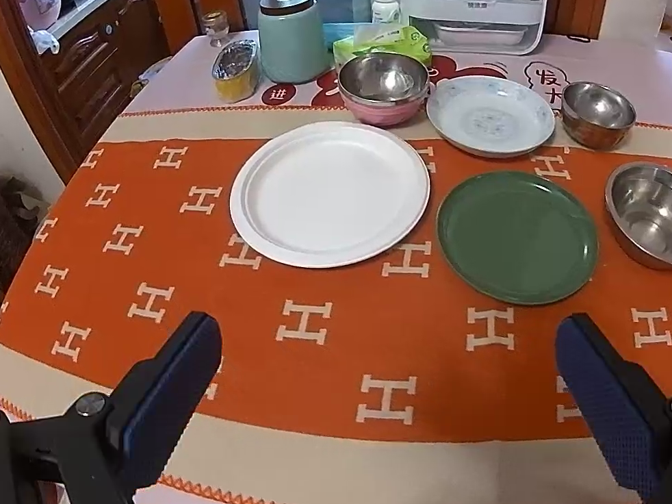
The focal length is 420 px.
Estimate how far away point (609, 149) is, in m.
0.531
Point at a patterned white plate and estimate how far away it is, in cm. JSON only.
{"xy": [490, 114], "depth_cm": 58.0}
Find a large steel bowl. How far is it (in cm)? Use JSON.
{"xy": [662, 213], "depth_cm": 43.5}
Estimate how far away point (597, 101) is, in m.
0.540
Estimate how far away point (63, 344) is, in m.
0.347
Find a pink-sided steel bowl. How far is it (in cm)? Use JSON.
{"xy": [383, 89], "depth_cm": 57.4}
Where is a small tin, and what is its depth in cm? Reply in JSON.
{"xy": [236, 70], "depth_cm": 62.3}
